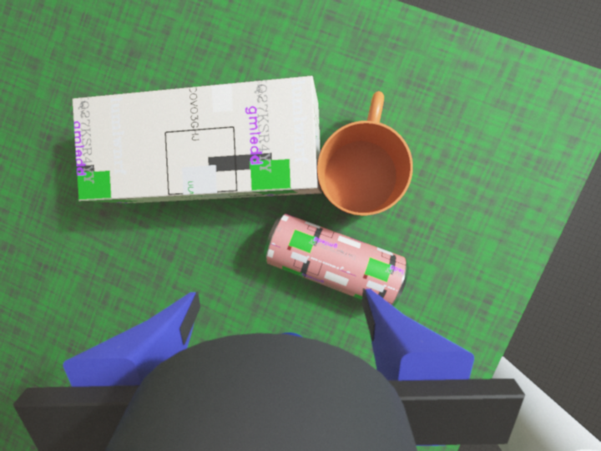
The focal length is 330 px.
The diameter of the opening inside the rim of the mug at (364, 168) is 7.6 centimetres.
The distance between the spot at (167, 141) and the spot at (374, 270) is 22.1 centimetres.
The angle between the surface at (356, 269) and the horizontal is 6 degrees.
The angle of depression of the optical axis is 83 degrees.
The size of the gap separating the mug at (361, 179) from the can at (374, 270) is 2.3 centimetres.
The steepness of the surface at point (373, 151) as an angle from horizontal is 0 degrees.
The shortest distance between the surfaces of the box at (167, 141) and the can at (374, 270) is 2.1 centimetres.
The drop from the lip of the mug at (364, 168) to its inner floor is 6.6 centimetres.
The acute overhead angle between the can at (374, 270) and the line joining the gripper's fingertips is 21 degrees.
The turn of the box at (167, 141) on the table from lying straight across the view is 3 degrees.
